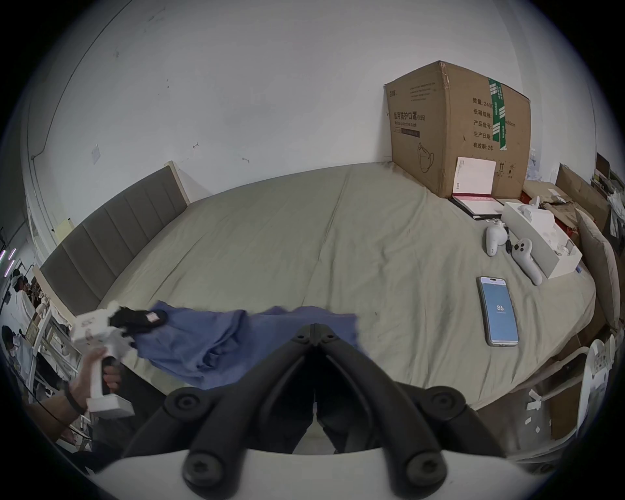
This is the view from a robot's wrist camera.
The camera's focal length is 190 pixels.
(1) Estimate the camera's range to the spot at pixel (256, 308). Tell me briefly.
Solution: The depth of the spot at pixel (256, 308) is 33.5 cm.
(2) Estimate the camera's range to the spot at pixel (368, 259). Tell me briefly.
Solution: The depth of the spot at pixel (368, 259) is 38.0 cm.
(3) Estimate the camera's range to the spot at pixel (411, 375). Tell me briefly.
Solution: The depth of the spot at pixel (411, 375) is 18.9 cm.
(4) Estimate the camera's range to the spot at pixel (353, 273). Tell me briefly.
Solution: The depth of the spot at pixel (353, 273) is 36.0 cm.
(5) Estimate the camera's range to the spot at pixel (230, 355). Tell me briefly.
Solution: The depth of the spot at pixel (230, 355) is 24.3 cm.
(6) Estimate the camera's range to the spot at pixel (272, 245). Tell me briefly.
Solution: The depth of the spot at pixel (272, 245) is 49.1 cm.
